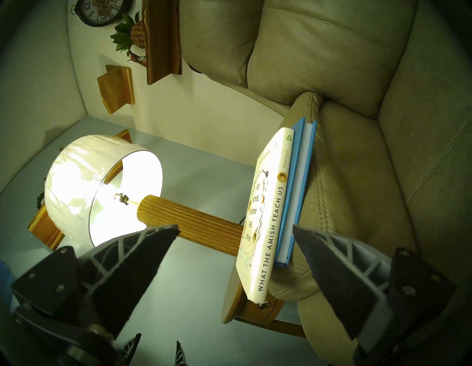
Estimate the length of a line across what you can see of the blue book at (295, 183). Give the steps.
True span ≈ 15.6 cm
Opposite edges: (284, 266), (305, 121)
Span in the image = √((305 - 284)² + (266 - 121)²) = 147 px
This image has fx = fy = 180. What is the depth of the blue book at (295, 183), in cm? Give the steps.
Depth = focal length · true span / span in the image = 180 · 15.6 / 147 = 19.1 cm
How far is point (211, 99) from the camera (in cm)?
118.2
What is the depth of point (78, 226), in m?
0.508
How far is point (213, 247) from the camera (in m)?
0.660
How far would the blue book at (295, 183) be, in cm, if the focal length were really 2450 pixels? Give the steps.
Depth = focal length · true span / span in the image = 2450 · 15.6 / 147 = 260.0 cm
